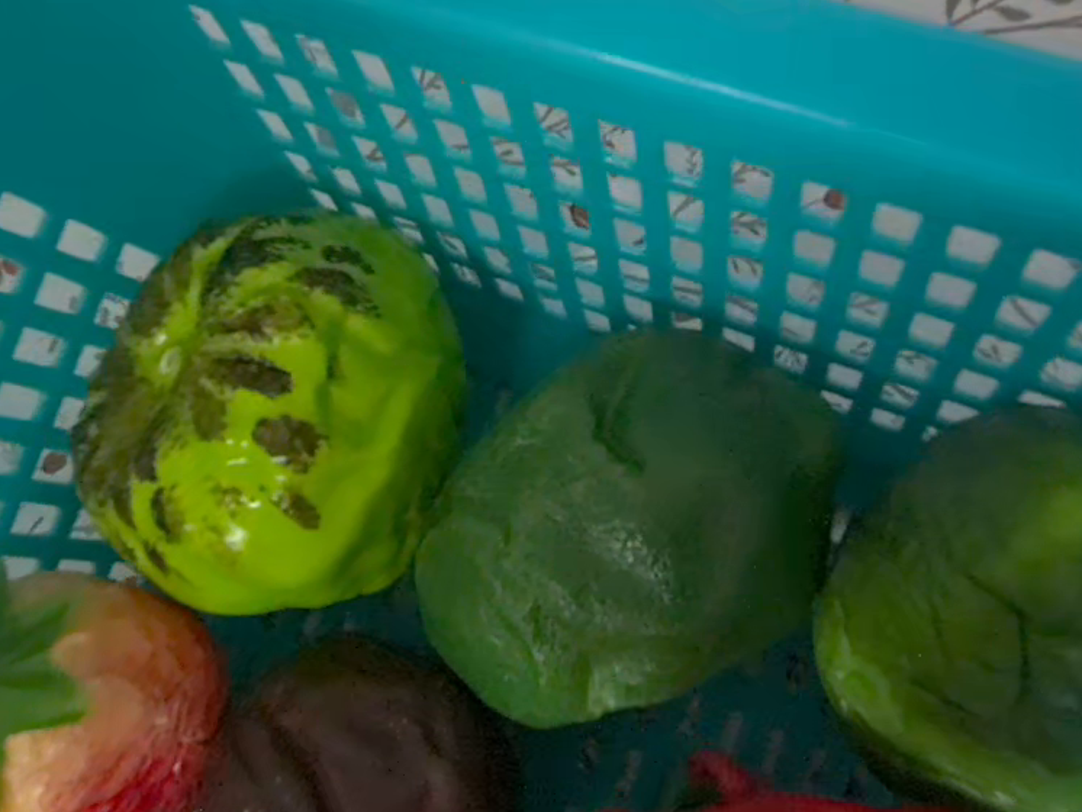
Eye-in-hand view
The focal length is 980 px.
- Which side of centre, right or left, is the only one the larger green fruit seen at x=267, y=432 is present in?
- Left.
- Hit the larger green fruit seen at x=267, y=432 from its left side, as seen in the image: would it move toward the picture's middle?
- Yes.
